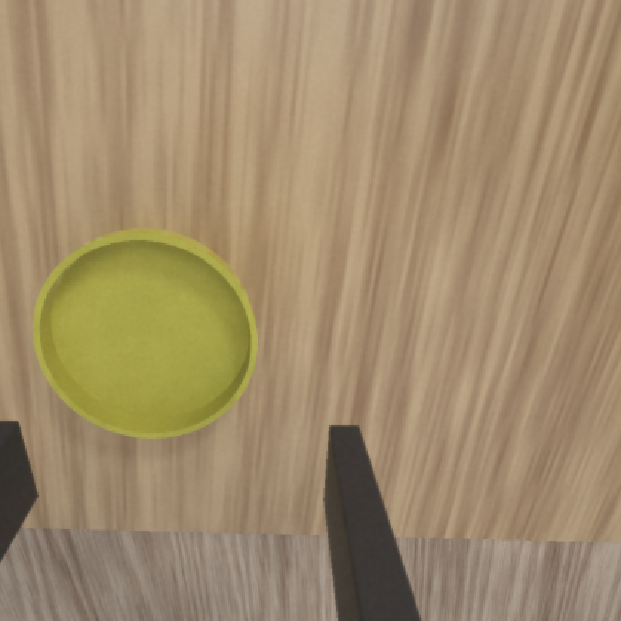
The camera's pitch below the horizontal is 69°.
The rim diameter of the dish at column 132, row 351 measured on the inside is 5.9 cm.
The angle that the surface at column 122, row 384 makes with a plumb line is 90°.
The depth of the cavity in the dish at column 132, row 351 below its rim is 0.9 cm.
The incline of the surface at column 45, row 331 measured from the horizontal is 83°.
